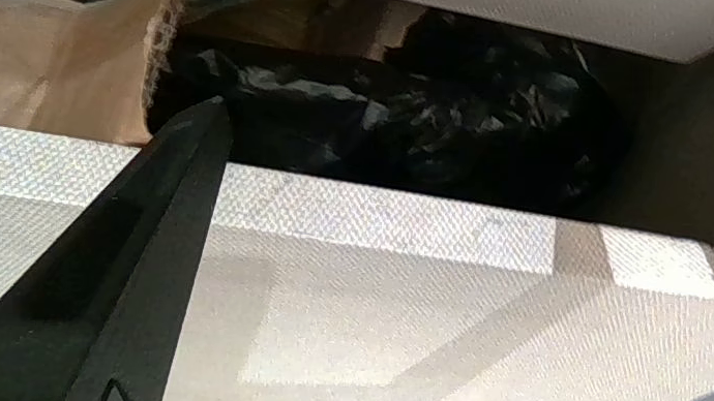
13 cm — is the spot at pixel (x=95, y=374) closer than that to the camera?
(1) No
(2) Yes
2
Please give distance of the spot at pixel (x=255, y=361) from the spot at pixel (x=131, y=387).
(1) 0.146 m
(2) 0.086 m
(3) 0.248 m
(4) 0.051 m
1
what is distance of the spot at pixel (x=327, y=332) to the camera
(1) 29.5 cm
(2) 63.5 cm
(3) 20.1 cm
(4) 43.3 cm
3
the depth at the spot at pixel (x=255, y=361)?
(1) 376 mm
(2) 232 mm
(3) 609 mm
2
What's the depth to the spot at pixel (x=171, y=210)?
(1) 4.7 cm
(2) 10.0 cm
2
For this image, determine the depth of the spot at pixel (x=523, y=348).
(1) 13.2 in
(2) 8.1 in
2
